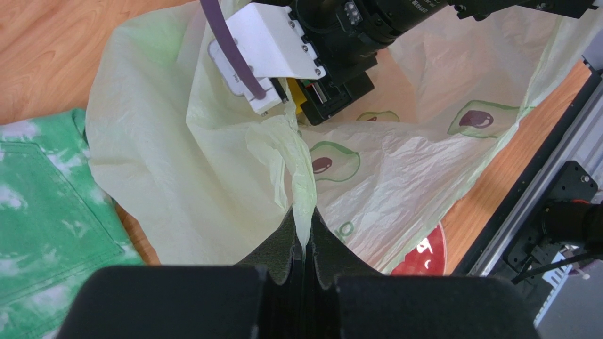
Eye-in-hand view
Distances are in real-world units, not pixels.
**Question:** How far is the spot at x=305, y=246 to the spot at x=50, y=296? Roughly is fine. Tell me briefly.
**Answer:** Best guess: 0.34 m.

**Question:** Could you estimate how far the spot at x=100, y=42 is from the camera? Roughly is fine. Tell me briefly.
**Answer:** Approximately 0.34 m.

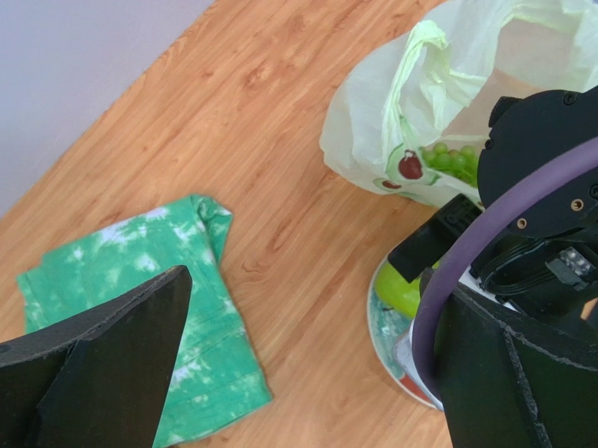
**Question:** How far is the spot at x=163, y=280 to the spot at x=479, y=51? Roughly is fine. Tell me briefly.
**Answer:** Best guess: 0.37 m.

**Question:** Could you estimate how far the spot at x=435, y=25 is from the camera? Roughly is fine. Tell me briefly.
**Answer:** Approximately 0.40 m.

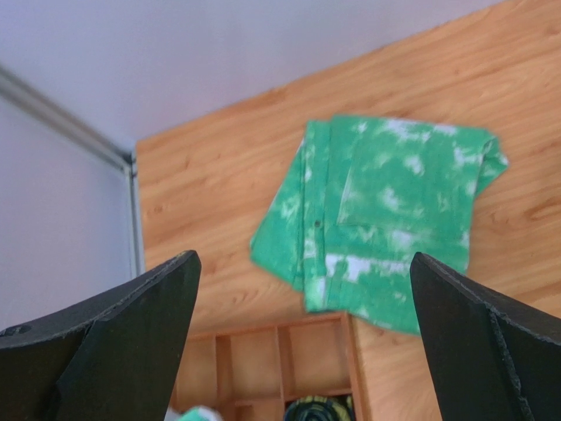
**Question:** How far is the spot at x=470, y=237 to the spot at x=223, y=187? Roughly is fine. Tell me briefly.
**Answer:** Best guess: 0.37 m.

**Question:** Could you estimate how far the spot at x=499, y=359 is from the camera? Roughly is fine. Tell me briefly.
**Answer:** Approximately 0.08 m.

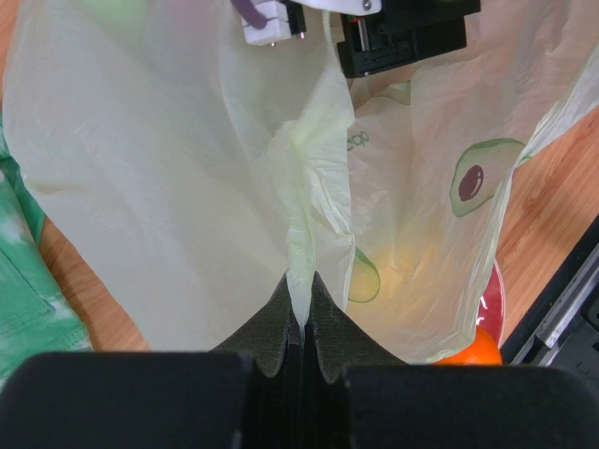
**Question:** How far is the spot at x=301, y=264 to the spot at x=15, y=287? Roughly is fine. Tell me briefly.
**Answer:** Best guess: 0.27 m.

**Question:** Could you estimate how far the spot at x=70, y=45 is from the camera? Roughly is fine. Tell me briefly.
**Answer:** Approximately 0.29 m.

